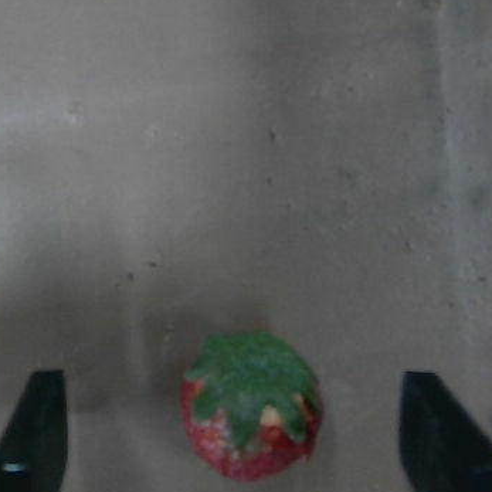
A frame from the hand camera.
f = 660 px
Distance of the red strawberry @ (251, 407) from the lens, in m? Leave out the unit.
0.127
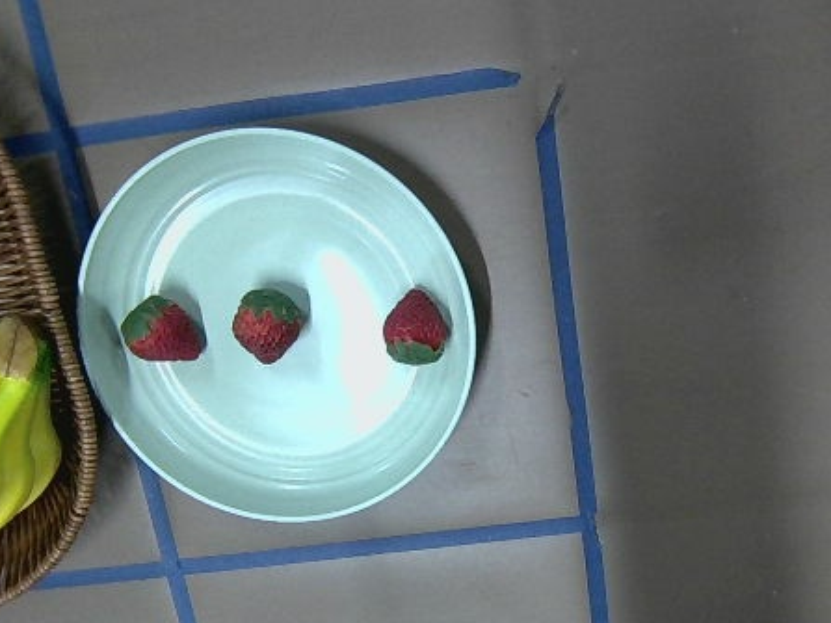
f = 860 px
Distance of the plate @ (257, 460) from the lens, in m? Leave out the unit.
0.458
